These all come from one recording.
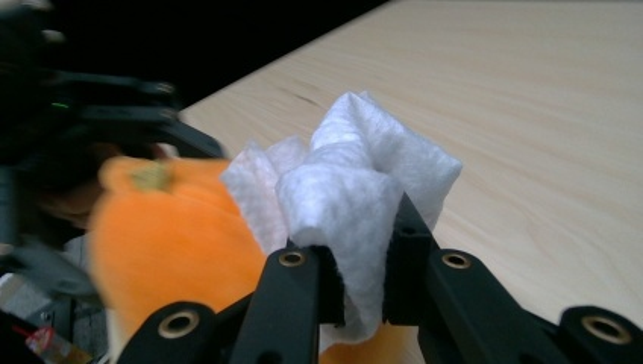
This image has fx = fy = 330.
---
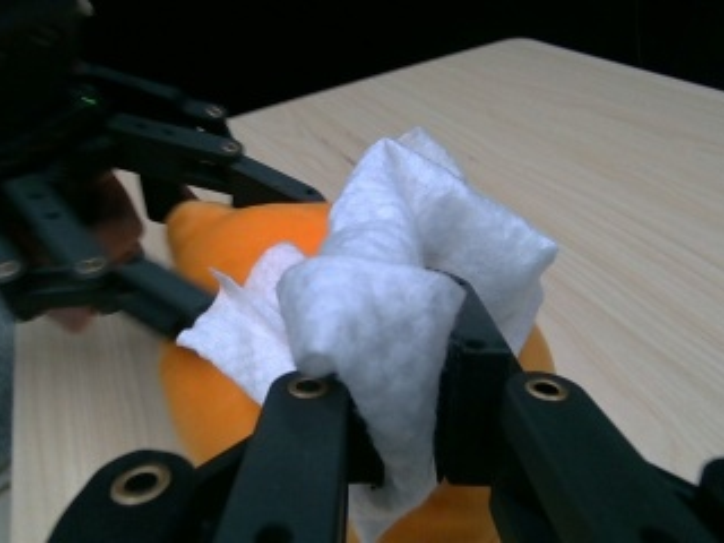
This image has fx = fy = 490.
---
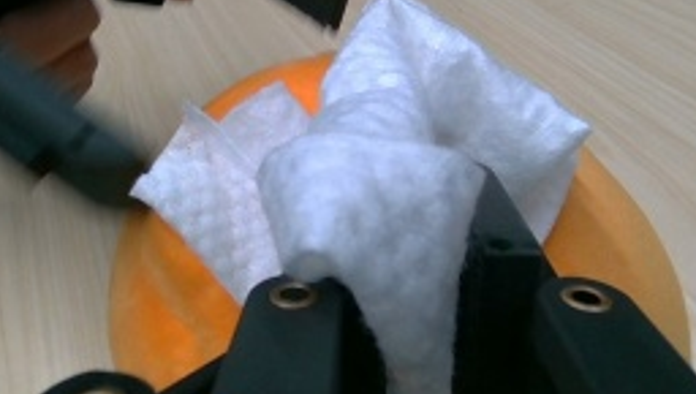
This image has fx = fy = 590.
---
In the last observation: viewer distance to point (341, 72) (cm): 9.2
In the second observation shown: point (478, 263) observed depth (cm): 9.7
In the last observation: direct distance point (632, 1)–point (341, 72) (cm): 30.6
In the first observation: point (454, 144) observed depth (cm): 26.8
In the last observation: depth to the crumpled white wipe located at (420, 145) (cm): 7.8
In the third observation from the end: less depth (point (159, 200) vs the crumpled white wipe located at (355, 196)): crumpled white wipe located at (355, 196)
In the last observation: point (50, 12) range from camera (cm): 17.3
